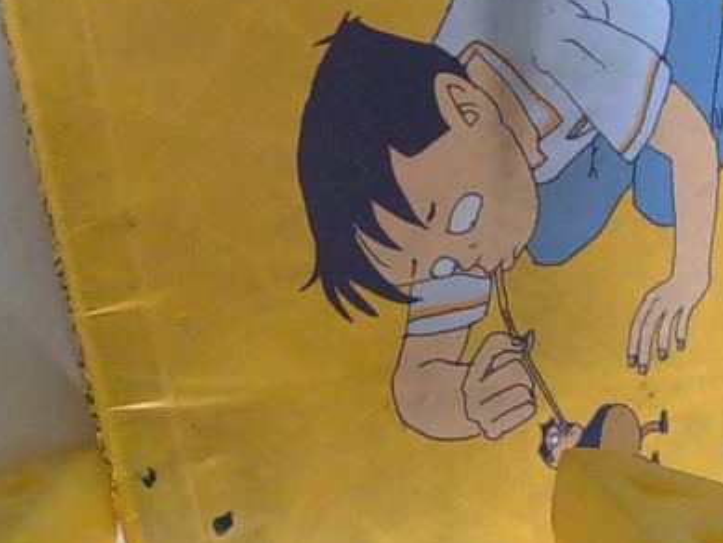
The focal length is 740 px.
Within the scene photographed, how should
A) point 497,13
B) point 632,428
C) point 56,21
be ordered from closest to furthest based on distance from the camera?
1. point 56,21
2. point 497,13
3. point 632,428

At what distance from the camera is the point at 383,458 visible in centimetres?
9.9

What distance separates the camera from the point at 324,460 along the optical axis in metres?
0.10

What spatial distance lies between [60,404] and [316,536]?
3.7 centimetres

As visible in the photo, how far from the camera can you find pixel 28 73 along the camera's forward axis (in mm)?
74

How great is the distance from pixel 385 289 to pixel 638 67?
0.162 feet

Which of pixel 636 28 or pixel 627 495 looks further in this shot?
pixel 636 28

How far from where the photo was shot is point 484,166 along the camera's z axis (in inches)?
3.87

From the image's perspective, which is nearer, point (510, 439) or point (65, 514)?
point (65, 514)

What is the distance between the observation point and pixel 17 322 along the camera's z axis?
8.6 cm

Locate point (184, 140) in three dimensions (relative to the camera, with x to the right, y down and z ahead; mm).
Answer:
(-20, -15, 81)

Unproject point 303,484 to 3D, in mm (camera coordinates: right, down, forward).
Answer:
(-7, 27, 95)

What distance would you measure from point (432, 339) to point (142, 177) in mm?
44

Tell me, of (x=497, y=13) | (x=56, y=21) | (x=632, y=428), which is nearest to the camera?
(x=56, y=21)

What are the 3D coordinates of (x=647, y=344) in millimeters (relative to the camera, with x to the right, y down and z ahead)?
(44, 11, 117)

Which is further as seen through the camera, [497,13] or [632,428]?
[632,428]

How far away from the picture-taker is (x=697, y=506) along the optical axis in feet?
0.26

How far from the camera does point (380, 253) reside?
0.09m

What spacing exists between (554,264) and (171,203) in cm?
5.5

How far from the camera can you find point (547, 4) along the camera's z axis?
97mm

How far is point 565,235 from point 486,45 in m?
0.03

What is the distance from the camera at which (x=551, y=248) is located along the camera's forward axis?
0.346 feet
